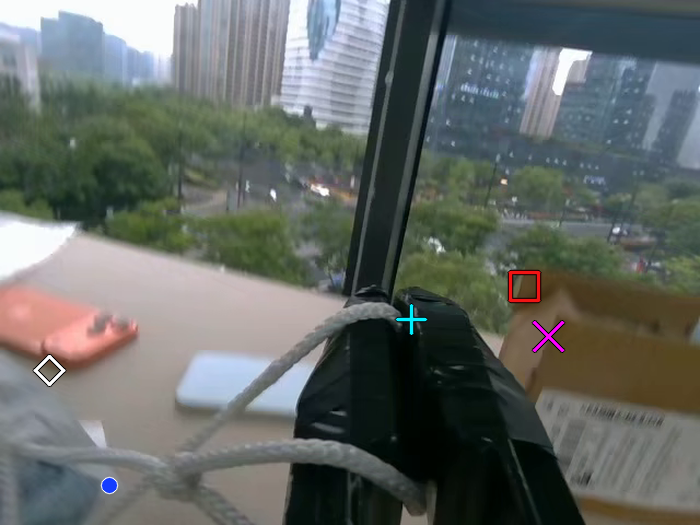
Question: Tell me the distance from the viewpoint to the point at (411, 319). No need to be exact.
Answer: roughly 7 cm

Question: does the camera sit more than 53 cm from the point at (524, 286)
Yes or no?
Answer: no

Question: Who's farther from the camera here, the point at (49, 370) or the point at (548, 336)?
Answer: the point at (49, 370)

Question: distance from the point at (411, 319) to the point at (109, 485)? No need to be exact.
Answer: roughly 23 cm

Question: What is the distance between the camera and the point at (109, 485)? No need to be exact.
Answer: roughly 22 cm

